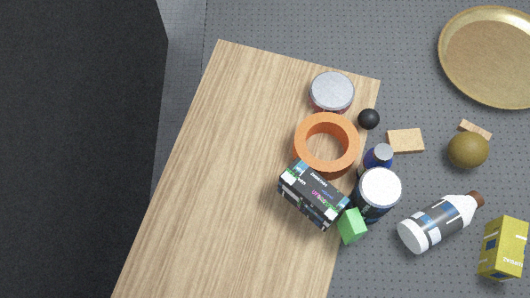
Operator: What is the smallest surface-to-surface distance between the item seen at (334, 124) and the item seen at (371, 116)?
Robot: 0.024 m
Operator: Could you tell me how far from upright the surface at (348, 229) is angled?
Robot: 1°
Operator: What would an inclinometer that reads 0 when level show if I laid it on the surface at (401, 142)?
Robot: 0°
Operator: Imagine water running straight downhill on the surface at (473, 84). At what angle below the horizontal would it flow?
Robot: 0°
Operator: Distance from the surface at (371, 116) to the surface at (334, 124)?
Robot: 0.070 m
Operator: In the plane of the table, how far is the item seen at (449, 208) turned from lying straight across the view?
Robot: 30°
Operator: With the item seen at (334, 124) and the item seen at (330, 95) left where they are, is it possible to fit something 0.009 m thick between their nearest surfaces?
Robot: yes
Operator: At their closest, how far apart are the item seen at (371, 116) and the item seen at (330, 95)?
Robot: 0.023 m
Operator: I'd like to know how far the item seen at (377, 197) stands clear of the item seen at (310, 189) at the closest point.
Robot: 0.009 m
